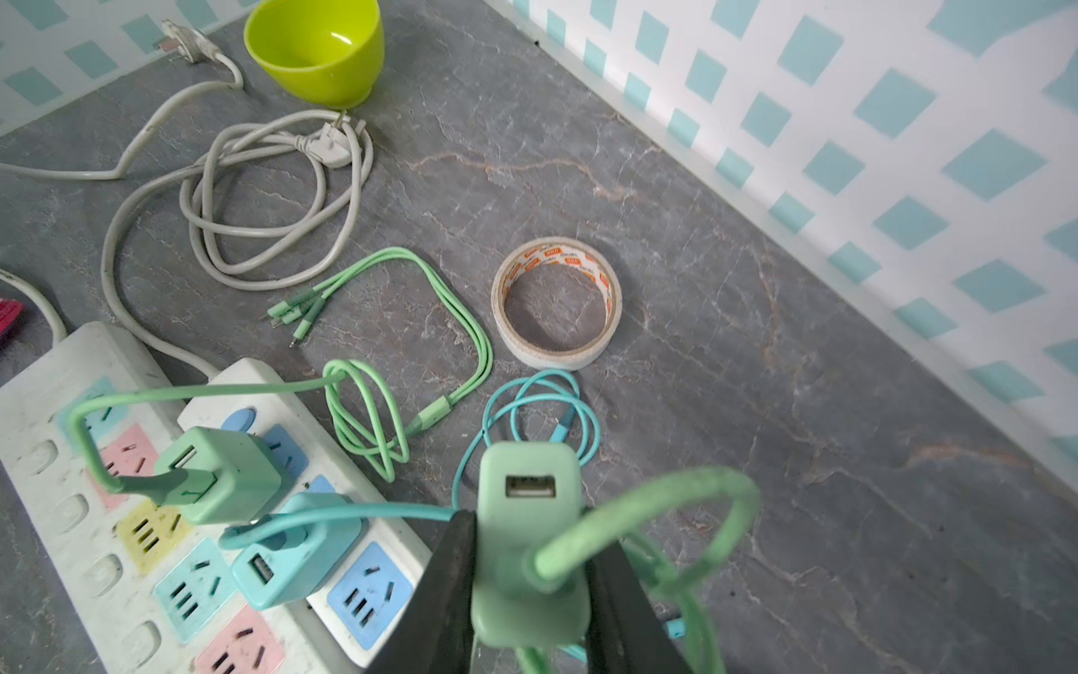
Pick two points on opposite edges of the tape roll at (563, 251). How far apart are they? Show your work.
Real size ≈ 9.2 cm
Opposite edges: (552, 367), (560, 237)
Size in the image = sqrt((560 - 552)^2 + (367 - 237)^2) = 130 px
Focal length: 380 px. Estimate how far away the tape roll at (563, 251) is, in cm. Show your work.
Depth = focal length * real size / size in the image = 380 * 9.2 / 130 = 26.9 cm
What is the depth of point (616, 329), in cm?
27.9
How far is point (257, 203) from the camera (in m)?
0.33
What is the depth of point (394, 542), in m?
0.21
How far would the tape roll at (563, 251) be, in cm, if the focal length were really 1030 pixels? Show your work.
Depth = focal length * real size / size in the image = 1030 * 9.2 / 130 = 72.9 cm
